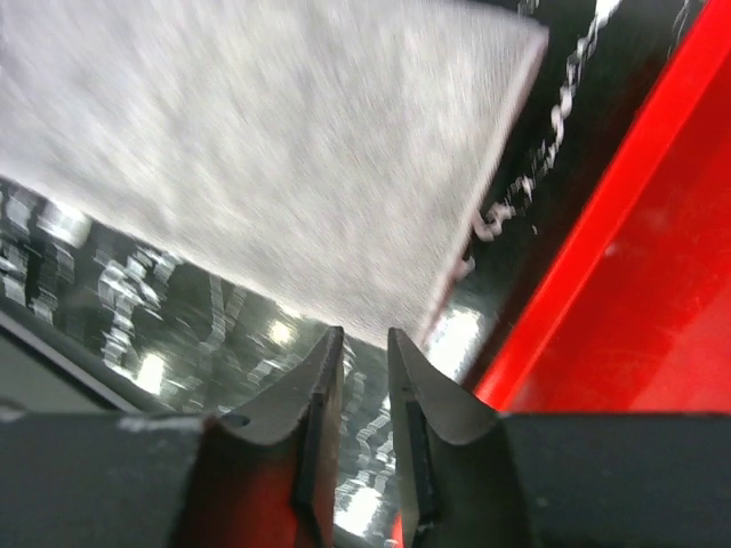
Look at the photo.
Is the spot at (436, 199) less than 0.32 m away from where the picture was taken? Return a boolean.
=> true
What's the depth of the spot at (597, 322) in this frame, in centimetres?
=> The depth is 24.0 cm.
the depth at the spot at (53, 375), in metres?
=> 0.381 m or so.
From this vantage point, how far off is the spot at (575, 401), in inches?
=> Approximately 9.9 in.
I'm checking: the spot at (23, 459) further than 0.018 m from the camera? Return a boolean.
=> true
